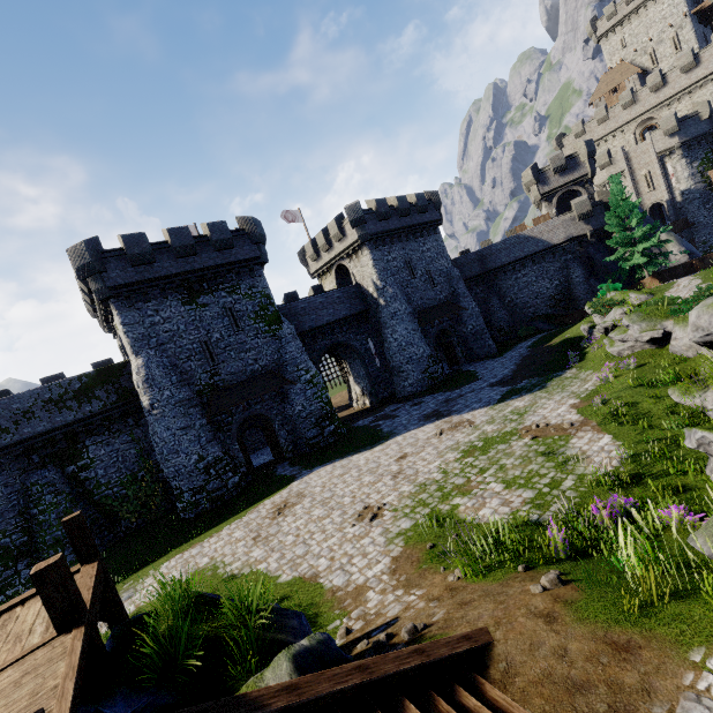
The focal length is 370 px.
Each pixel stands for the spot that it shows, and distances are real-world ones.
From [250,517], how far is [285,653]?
554 inches

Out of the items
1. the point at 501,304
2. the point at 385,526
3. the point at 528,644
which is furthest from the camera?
the point at 501,304

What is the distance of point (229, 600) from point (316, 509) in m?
10.1

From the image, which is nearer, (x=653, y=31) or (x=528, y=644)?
(x=528, y=644)

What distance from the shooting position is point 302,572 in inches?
456

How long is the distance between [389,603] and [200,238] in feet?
77.4

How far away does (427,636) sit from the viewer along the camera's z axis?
20.1 feet

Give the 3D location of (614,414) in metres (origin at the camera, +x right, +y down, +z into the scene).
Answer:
(9.72, 2.20, 14.03)

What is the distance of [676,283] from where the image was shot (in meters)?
24.1

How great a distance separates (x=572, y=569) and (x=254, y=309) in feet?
76.8

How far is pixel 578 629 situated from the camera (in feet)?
16.3

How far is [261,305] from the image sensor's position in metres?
26.5

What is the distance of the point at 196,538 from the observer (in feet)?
57.8

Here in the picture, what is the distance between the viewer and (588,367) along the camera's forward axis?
65.8ft

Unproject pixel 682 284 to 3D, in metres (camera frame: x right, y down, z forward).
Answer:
(20.33, -4.50, 23.31)

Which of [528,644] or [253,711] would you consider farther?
[528,644]

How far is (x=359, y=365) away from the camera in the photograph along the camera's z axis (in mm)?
35093

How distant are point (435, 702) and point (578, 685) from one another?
1.65 meters

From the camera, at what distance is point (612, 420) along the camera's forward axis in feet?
45.1

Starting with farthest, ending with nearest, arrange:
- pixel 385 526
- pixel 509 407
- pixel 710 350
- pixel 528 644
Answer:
pixel 509 407, pixel 710 350, pixel 385 526, pixel 528 644

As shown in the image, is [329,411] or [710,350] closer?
[710,350]

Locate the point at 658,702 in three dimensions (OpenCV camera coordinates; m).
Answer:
(3.11, 3.56, 3.82)

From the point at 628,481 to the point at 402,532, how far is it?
262 inches
